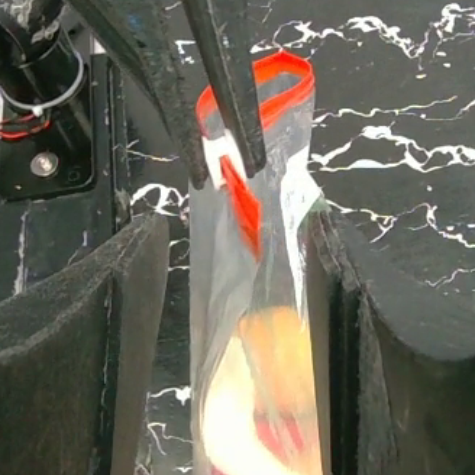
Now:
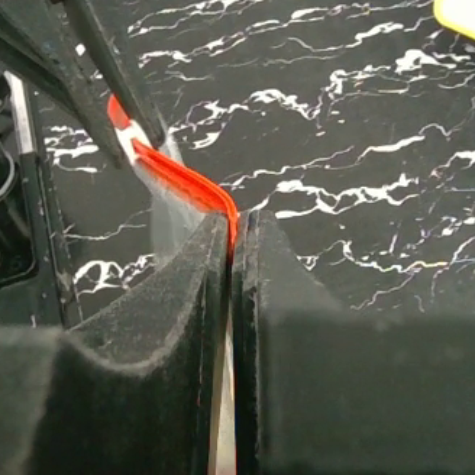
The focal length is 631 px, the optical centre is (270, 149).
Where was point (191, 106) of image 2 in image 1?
[280, 25]
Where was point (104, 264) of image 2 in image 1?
[164, 189]
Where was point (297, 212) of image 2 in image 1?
[381, 163]
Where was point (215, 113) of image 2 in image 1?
[305, 36]
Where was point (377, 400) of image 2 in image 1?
on the gripper
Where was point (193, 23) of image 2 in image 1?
out of view
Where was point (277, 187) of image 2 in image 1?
[362, 131]
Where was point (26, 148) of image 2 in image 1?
[99, 49]
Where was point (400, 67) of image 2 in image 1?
out of view
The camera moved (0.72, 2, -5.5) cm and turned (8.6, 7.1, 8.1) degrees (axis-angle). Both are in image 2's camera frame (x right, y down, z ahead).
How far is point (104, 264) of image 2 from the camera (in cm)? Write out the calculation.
Match in image 1: (164, 189)
Lens distortion: small
Corrected for the turn = (164, 189) rotated by (-8.6, -7.1, -8.1) degrees = (92, 309)
Shift in y = 309 − 264 = 45 px
Pixels from centre = 309 − 149 = 160 px
Depth = (focal length × move down − pixels from centre × move ahead) ÷ shift = (631 × 2 − 160 × (-5.5)) ÷ 45 = (1262 − (-880)) ÷ 45 = 2142 ÷ 45 = 47.6 cm
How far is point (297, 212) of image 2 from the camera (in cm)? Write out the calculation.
Match in image 1: (381, 163)
Lens distortion: small
Corrected for the turn = (381, 163) rotated by (-8.6, -7.1, -8.1) degrees = (310, 247)
Shift in y = 247 − 212 = 35 px
Pixels from centre = 247 − 149 = 98 px
Depth = (focal length × move down − pixels from centre × move ahead) ÷ shift = (631 × 2 − 98 × (-5.5)) ÷ 35 = (1262 − (-539)) ÷ 35 = 1801 ÷ 35 = 51.5 cm
